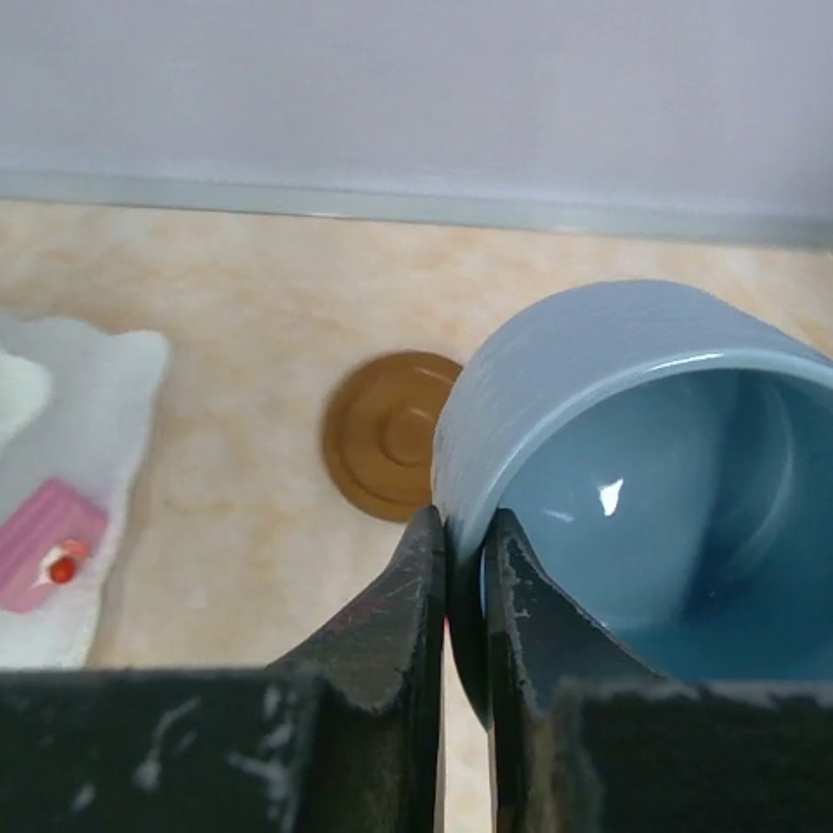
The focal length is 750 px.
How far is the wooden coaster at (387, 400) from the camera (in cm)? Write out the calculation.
Actual size ≈ 10.4 cm
Opposite edges: (366, 511), (401, 352)
Size in pixels = √((401 - 366)² + (511 - 352)²) = 163 px
Distance = focal length × actual size / size in pixels = 750 × 10.4 / 163 = 47.9 cm
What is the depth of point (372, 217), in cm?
52.4
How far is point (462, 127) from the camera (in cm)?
47.7
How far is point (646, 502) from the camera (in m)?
0.189
